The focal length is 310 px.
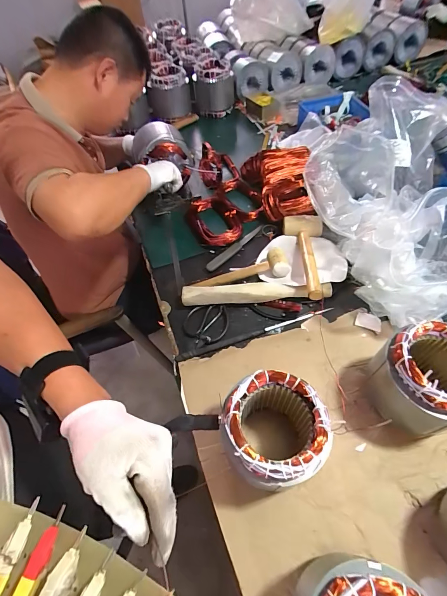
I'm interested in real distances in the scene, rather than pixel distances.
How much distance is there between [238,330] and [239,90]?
1231 millimetres

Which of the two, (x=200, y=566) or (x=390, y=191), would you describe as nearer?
(x=390, y=191)

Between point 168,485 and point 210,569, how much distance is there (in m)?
1.081

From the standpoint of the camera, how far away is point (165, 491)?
0.262 meters

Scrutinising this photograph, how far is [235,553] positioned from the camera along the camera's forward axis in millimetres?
473

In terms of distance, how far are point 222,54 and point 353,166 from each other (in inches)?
39.92

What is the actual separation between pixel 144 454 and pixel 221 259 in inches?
24.10

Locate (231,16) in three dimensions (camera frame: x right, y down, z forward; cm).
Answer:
(3.8, -142.8, 156.6)

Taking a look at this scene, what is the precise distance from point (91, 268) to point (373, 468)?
844 mm

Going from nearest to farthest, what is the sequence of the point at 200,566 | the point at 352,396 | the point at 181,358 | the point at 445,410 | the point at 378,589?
1. the point at 378,589
2. the point at 445,410
3. the point at 352,396
4. the point at 181,358
5. the point at 200,566

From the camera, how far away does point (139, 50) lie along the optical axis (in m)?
0.736

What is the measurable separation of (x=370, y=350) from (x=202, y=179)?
708mm

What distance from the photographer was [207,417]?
0.491 metres

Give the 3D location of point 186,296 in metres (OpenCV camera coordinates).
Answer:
(-0.084, -0.003, 0.711)

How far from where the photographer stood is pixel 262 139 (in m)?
1.201

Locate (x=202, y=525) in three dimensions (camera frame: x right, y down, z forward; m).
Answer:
(-0.076, 0.817, 1.110)

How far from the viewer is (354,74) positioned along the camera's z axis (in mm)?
1438

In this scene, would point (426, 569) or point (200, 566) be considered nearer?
point (426, 569)

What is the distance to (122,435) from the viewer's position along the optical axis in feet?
0.936

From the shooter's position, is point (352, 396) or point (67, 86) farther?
point (67, 86)

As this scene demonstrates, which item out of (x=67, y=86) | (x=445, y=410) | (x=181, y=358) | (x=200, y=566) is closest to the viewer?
(x=445, y=410)

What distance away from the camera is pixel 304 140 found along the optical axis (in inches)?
43.01

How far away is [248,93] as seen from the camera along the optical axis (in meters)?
1.428
